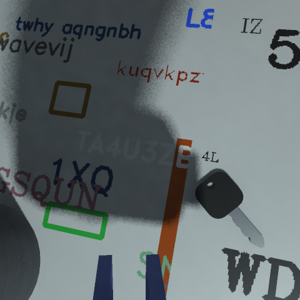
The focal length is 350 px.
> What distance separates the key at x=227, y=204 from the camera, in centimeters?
About 18.9 cm
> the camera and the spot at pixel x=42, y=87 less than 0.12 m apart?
No
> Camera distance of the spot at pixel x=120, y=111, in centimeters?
About 21.2 cm
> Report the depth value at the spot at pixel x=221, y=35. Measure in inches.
About 8.3 in
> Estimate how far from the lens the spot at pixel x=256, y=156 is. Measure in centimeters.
About 19.4 cm
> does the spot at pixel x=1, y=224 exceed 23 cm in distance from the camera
No
